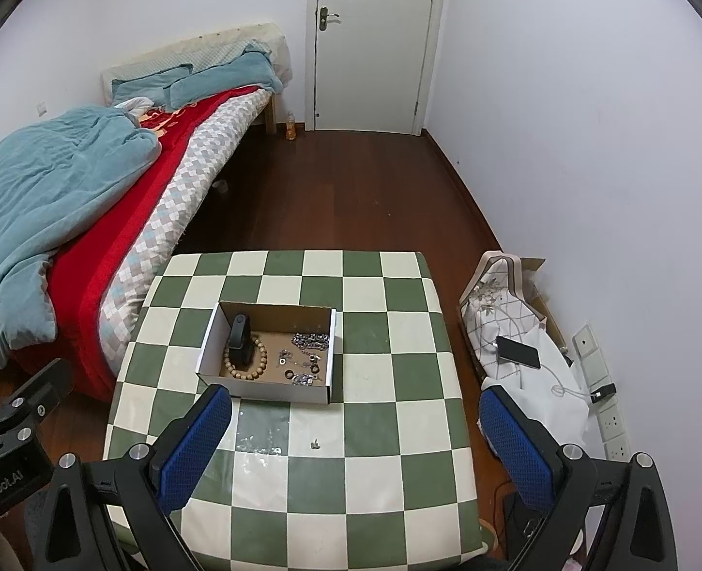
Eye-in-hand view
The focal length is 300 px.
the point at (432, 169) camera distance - 178.5cm.
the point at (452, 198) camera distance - 156.7cm.
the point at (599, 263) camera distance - 62.4cm.
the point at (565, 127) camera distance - 68.7cm.
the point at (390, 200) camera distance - 149.5cm.
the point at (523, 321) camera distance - 80.8cm.
